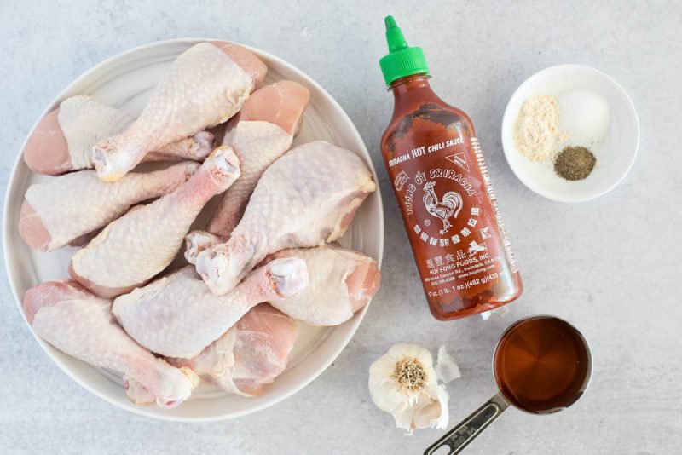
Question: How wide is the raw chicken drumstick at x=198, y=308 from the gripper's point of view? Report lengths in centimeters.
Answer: 5.5 cm

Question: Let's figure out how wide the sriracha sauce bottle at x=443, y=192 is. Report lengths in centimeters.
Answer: 6.6 cm

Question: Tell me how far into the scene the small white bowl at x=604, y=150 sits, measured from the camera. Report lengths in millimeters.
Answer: 675 mm

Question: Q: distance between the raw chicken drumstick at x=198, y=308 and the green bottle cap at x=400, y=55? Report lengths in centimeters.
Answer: 22.2 cm

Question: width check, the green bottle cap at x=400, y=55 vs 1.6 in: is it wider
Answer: Nope

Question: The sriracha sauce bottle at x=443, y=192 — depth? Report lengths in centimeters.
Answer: 60.1 cm

